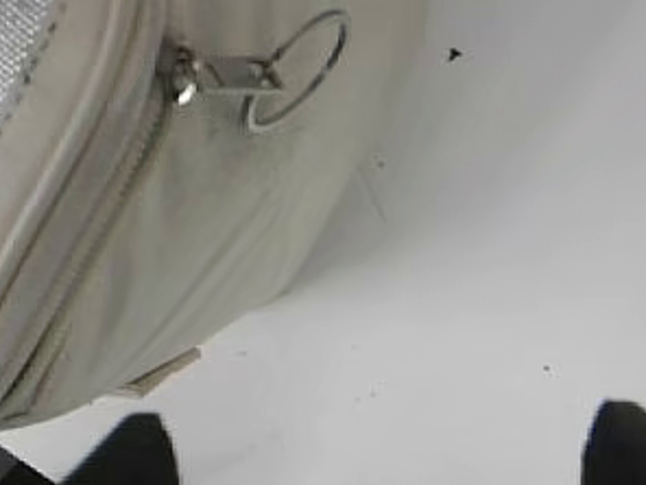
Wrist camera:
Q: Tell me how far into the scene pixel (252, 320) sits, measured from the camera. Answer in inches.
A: 13.0
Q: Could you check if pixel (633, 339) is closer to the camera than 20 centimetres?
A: no
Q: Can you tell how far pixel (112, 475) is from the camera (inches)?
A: 4.0
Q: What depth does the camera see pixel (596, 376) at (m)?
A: 0.283
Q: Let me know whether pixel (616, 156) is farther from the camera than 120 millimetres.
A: yes
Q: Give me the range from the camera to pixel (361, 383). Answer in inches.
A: 12.5
